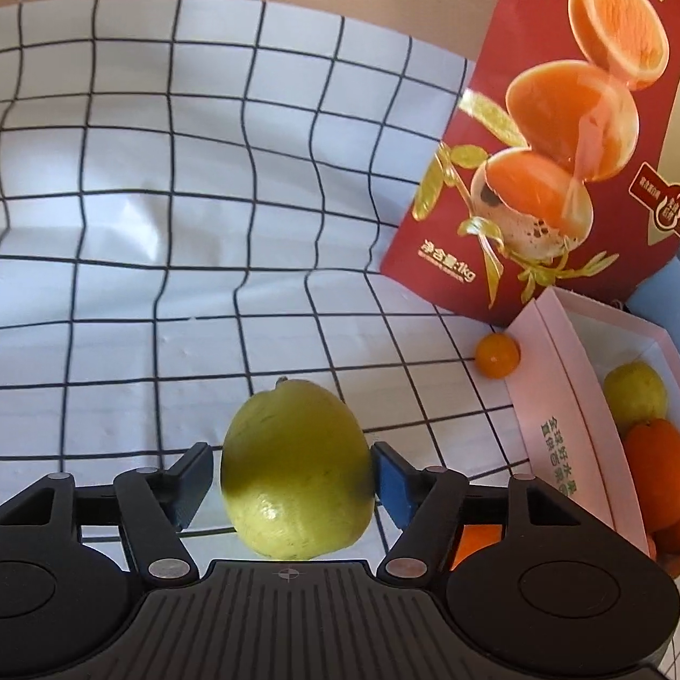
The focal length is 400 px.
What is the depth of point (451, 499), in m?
0.08
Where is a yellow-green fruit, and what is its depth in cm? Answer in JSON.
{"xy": [296, 470], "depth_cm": 11.6}
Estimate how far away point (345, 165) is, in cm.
25.3
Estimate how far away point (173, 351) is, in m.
0.20
